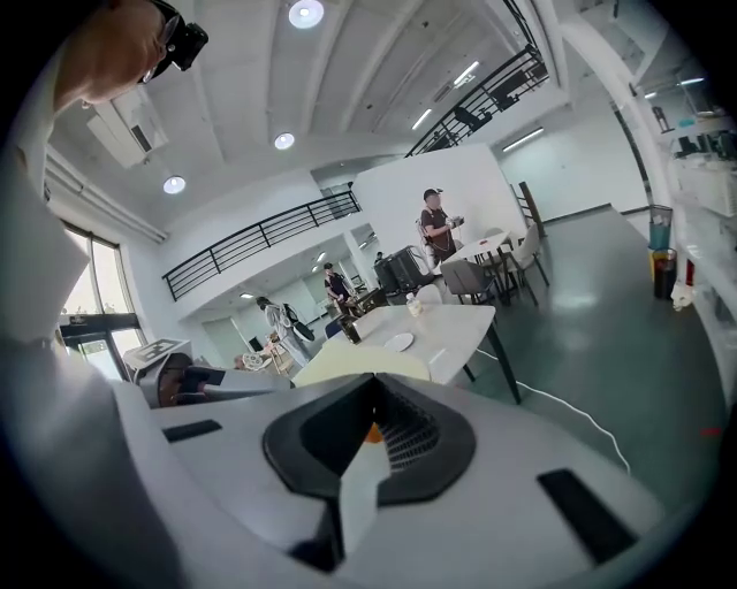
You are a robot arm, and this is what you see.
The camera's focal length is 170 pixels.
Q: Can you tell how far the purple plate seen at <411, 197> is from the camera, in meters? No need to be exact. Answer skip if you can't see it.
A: skip
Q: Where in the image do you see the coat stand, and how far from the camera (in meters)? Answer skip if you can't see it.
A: skip
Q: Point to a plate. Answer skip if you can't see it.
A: <399, 342>
